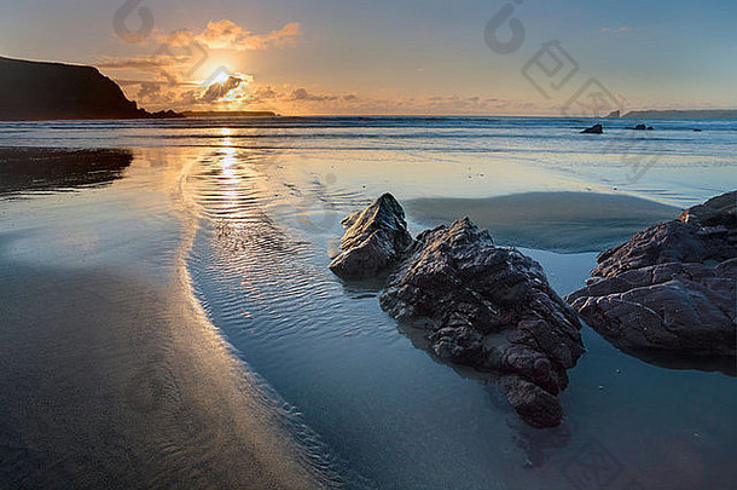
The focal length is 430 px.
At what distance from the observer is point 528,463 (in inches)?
104

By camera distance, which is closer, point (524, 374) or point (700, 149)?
point (524, 374)

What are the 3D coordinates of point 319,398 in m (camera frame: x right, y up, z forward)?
(-0.37, -1.17, 3.25)

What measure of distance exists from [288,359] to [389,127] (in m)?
47.1

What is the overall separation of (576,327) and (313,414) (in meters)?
2.59

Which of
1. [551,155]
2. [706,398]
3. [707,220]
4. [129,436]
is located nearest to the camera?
[129,436]

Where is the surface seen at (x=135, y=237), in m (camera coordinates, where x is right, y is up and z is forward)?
(-3.79, 0.12, 6.94)

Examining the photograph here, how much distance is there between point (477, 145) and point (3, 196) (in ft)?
76.4

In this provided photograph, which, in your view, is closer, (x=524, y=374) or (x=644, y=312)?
(x=524, y=374)

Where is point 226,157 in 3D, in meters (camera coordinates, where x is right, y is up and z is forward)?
(-6.62, 4.05, 19.84)

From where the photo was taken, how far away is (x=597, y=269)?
5668 mm

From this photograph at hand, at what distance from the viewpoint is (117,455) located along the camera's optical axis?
2.61 metres

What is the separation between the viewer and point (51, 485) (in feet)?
7.91

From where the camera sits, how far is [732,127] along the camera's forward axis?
49969 millimetres

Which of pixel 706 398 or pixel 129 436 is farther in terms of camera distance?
pixel 706 398

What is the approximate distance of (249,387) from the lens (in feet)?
11.0

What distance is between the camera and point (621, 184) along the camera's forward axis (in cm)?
1263

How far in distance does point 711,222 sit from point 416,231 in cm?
432

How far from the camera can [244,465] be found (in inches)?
102

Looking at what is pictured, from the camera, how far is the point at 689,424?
301 cm

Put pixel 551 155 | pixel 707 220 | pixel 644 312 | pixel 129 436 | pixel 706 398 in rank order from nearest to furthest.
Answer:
pixel 129 436 → pixel 706 398 → pixel 644 312 → pixel 707 220 → pixel 551 155

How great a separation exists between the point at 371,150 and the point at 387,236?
681 inches

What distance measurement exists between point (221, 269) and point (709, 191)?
1270 centimetres
